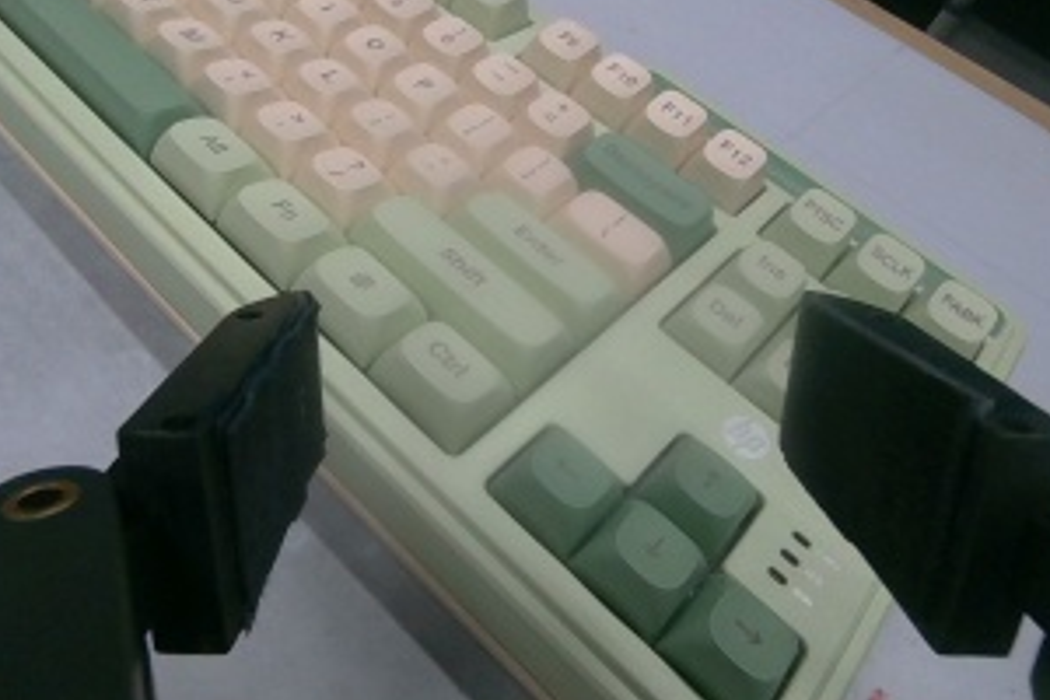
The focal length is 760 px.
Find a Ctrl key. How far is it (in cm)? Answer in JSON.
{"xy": [439, 379], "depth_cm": 13.7}
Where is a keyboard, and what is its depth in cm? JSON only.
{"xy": [309, 110], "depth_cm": 18.0}
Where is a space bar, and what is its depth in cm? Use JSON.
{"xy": [82, 47], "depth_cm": 17.0}
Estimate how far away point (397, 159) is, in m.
0.174
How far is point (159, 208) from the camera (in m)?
0.155
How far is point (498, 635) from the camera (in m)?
0.128
